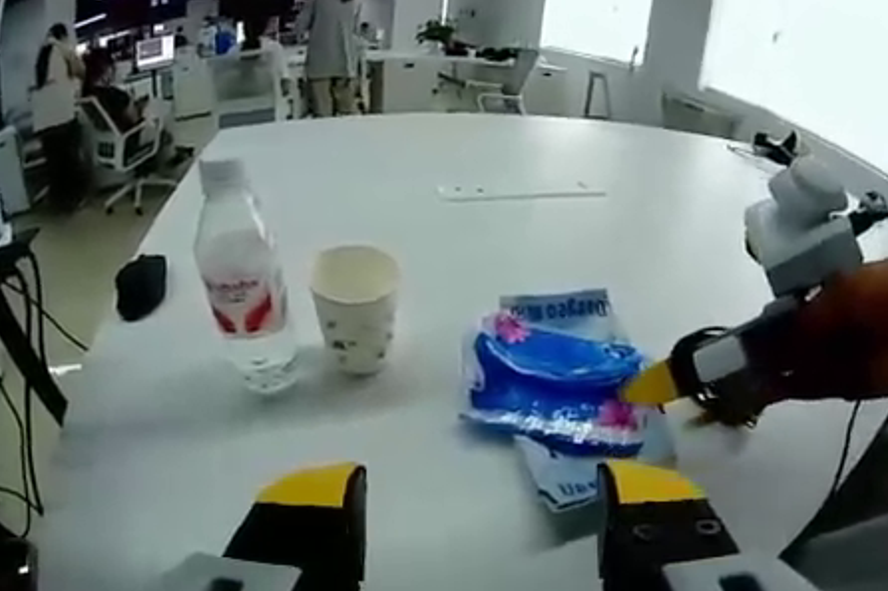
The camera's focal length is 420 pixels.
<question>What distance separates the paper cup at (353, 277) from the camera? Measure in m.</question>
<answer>The depth is 0.306 m.</answer>
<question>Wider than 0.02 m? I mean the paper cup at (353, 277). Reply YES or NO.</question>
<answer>YES.</answer>
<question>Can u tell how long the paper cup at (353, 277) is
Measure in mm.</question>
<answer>Roughly 96 mm.</answer>
